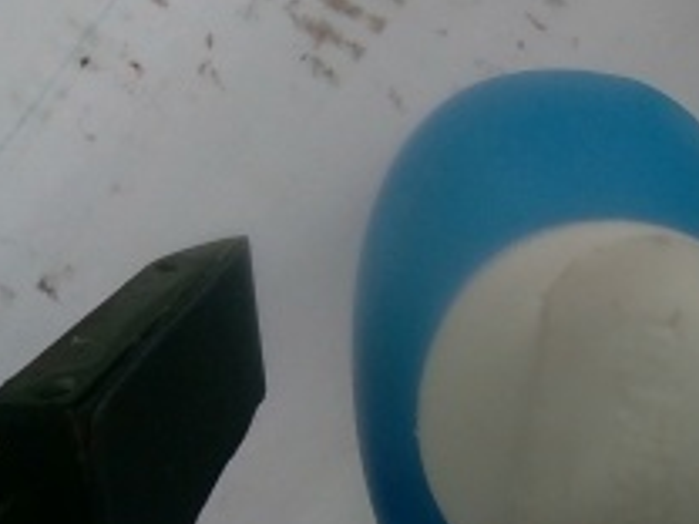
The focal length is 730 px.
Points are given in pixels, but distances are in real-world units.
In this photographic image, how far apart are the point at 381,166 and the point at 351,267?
35mm

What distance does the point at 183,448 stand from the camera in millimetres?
83

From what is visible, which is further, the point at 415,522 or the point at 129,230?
the point at 129,230

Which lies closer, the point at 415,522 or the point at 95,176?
the point at 415,522

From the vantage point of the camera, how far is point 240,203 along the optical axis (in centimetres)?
25.4

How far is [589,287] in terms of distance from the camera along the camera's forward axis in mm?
50

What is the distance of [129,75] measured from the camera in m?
0.256

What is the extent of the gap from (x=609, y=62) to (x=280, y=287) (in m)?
0.134

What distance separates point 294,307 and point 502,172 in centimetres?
18.4

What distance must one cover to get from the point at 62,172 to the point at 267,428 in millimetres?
109

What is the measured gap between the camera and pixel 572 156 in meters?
0.073

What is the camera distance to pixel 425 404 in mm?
62

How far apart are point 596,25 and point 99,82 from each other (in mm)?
167

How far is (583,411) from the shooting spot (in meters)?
0.050

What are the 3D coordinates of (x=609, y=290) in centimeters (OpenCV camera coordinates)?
(1.8, 0.2, 4.9)

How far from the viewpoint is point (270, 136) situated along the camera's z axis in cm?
25.0

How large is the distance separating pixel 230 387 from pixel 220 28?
18.3 centimetres

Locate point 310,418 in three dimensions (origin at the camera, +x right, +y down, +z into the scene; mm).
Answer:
(-12, 53, 257)

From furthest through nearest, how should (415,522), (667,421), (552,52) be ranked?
(552,52) > (415,522) > (667,421)

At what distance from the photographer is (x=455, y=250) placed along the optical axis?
72mm

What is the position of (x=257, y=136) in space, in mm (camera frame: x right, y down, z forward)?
(-29, -42, 251)

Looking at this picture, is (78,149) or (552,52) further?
(78,149)

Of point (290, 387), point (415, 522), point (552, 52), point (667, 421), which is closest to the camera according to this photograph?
point (667, 421)
